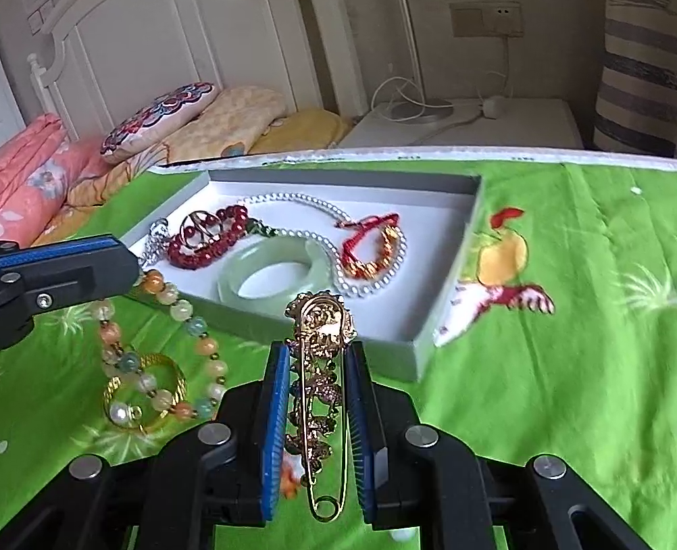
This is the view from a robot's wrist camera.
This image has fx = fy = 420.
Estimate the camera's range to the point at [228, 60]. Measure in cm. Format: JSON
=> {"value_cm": 109.1}
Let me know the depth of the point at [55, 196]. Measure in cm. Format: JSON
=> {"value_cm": 101.6}
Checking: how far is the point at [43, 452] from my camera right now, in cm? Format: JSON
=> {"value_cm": 20.7}
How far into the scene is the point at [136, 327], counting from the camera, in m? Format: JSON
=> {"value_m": 0.292}
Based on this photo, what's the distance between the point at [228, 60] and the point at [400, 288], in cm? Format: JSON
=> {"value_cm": 110.8}
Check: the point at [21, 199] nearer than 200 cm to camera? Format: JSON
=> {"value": true}
